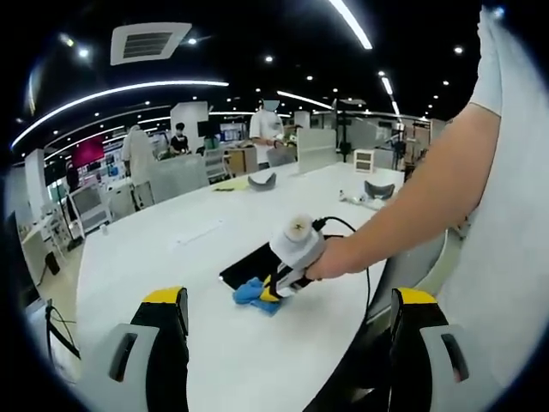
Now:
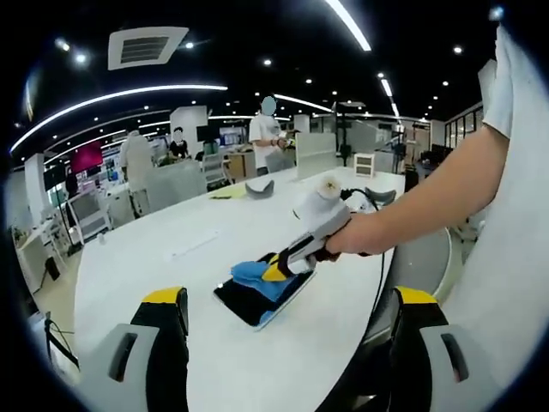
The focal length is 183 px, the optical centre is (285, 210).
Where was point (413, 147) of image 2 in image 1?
[413, 145]
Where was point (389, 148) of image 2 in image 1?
[388, 145]
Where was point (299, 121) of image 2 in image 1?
[300, 117]
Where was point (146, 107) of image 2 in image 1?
[147, 103]
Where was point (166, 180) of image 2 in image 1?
[168, 174]
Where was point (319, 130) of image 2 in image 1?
[319, 126]
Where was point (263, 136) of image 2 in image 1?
[263, 133]
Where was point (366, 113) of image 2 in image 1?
[366, 111]
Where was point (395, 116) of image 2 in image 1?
[396, 114]
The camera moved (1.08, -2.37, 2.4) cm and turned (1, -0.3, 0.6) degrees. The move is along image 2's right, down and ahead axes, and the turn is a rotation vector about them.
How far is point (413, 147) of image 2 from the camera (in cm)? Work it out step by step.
In image 1: (413, 145)
Lens distortion: too large to triangulate
Depth by eye ≈ 465.6 cm
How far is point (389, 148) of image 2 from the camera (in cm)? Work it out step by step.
In image 1: (388, 145)
Lens distortion: too large to triangulate
Depth by eye ≈ 479.1 cm
